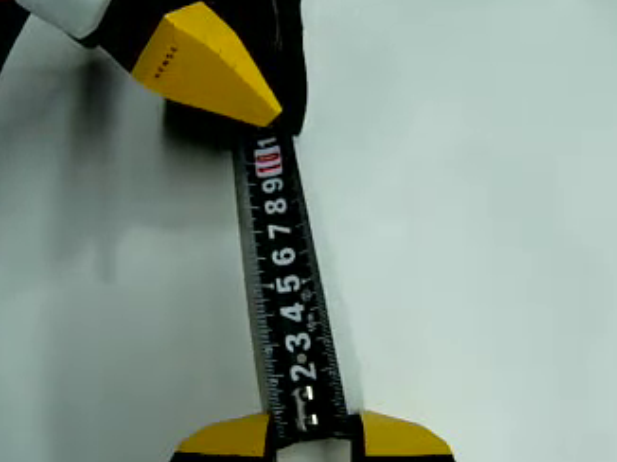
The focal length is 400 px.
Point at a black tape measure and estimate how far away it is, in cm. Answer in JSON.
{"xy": [292, 328], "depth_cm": 11.7}
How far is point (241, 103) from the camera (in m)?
0.132
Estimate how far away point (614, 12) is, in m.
0.224
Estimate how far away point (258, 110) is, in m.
0.135
